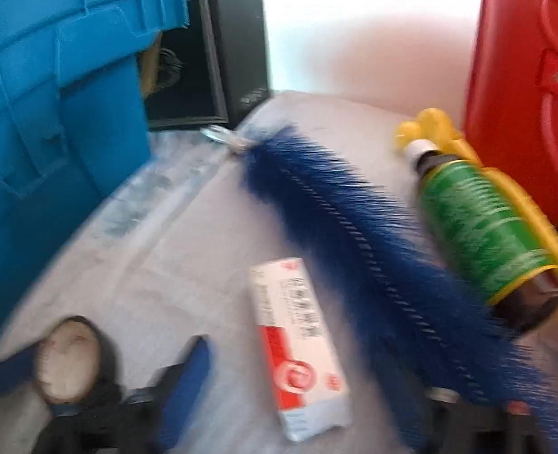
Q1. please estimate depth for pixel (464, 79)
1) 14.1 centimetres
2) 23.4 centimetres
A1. 2)

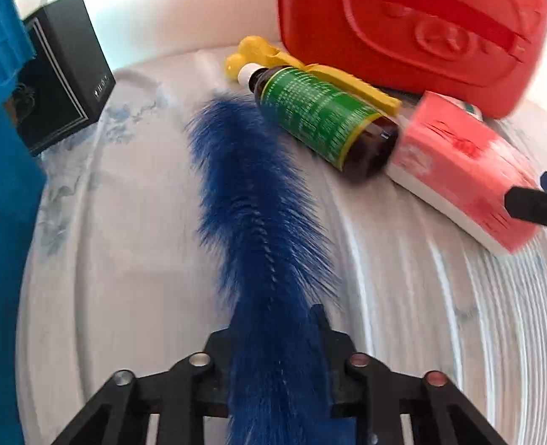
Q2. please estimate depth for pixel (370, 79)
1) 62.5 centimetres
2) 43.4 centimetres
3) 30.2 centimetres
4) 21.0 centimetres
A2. 4)

